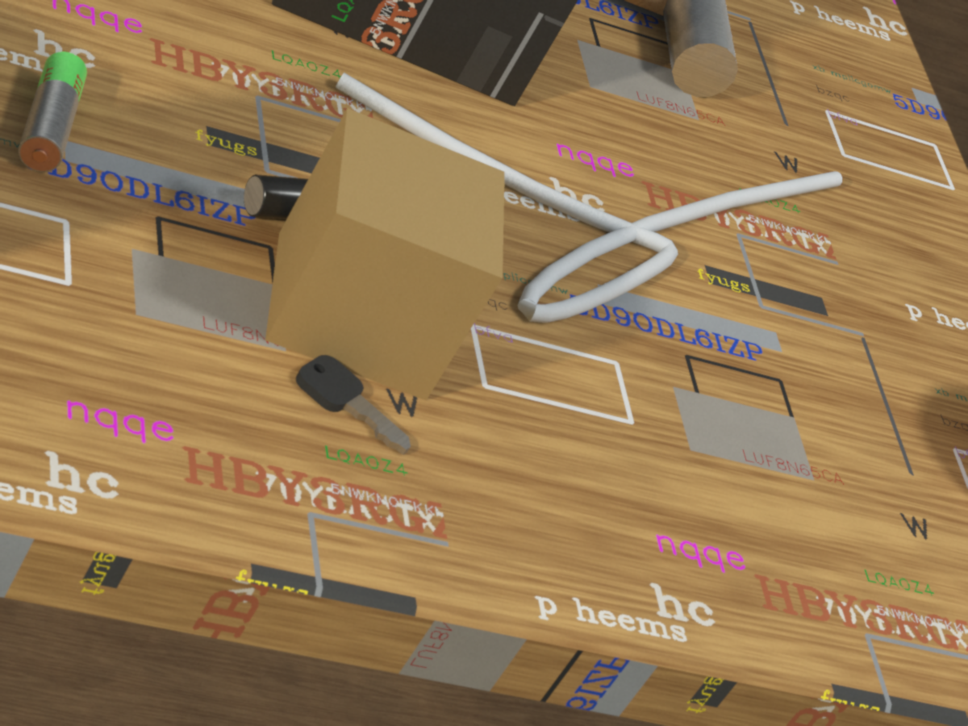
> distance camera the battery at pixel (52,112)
About 82.1 cm.
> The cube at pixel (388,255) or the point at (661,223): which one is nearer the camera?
The closer one is the cube at pixel (388,255).
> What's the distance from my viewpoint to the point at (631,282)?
91.8 cm.
